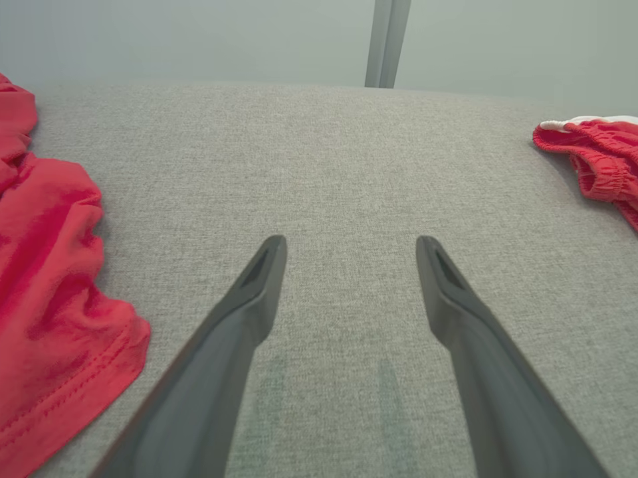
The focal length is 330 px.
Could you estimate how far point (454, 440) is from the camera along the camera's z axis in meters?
0.12

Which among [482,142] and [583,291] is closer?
[583,291]

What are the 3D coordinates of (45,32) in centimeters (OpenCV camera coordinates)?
(-41.4, -31.3, 48.3)

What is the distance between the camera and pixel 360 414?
12.7 centimetres

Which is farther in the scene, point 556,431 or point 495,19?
point 495,19

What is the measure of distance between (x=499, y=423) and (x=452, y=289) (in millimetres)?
33

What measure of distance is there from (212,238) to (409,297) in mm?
107

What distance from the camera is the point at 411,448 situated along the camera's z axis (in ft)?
0.40

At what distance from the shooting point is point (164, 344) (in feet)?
0.46

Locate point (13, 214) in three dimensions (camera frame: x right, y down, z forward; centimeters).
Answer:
(-13.2, -1.1, 14.3)

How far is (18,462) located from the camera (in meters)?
0.10

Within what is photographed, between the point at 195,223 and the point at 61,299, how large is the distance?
71mm

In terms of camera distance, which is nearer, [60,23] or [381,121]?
[381,121]

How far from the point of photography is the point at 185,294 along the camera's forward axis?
15.5cm

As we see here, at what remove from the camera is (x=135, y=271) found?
16.1 centimetres

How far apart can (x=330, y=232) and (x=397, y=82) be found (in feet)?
1.66

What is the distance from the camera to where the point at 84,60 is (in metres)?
0.52

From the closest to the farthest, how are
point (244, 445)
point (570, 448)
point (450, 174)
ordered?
point (570, 448) < point (244, 445) < point (450, 174)

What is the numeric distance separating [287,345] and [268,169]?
0.12 metres

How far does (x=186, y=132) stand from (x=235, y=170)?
0.06 metres

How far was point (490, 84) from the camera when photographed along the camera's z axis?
1.944ft

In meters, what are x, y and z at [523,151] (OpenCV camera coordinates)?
(0.172, -0.074, 0.258)

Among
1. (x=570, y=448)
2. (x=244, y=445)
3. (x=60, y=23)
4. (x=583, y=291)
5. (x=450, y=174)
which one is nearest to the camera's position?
(x=570, y=448)
